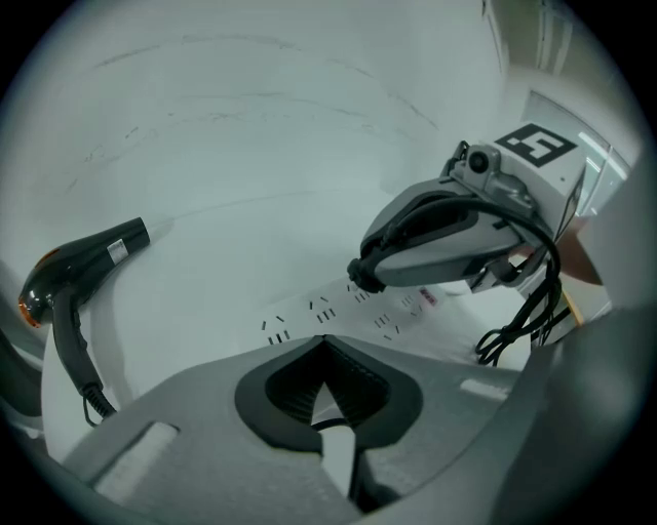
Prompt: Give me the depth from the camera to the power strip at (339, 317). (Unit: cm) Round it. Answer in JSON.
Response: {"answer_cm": 13}

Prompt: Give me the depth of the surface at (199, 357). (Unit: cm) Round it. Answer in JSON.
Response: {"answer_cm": 10}

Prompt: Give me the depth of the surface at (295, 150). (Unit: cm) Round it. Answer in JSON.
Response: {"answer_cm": 28}

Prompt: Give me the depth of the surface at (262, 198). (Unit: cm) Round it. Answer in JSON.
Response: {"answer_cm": 31}

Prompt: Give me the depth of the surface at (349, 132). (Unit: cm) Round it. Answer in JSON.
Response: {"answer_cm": 32}

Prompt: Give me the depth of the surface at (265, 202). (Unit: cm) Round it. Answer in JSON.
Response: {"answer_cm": 30}

